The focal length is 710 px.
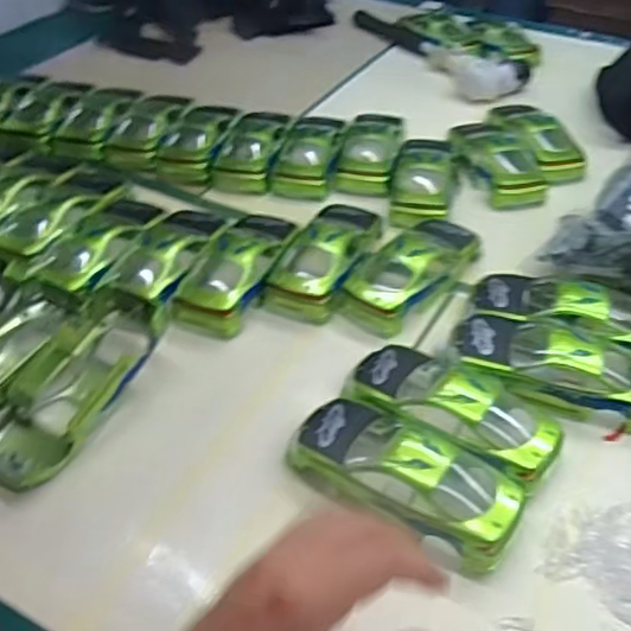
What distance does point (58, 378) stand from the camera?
0.44 m

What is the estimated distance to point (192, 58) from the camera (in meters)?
0.81

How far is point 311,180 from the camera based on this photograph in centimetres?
60.6

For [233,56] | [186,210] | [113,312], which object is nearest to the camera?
[113,312]

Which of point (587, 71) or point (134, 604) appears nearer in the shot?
point (134, 604)

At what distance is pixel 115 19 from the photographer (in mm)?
890

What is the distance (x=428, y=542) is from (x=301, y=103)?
50.5 cm

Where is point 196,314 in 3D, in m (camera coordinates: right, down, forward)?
(-0.082, 0.000, 0.489)

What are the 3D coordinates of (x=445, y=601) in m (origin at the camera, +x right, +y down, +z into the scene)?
(0.064, 0.140, 0.344)

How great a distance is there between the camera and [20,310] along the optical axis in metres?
0.47

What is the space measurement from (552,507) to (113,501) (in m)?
0.24

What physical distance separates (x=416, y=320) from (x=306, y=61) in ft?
1.44

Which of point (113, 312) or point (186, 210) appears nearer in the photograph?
point (113, 312)

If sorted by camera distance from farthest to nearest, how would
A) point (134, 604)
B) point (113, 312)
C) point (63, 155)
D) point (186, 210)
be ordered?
1. point (63, 155)
2. point (186, 210)
3. point (113, 312)
4. point (134, 604)

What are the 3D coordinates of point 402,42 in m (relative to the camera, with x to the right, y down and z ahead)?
(0.103, -0.324, 0.835)

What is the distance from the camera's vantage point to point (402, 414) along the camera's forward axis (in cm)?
41.1

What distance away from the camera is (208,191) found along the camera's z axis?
615 mm

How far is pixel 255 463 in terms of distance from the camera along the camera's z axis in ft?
1.34

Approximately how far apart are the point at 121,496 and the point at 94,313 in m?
0.12

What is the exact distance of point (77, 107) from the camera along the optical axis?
0.69m

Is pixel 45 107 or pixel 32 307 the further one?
pixel 45 107

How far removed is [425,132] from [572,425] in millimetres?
381

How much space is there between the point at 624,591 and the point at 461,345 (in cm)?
16.4
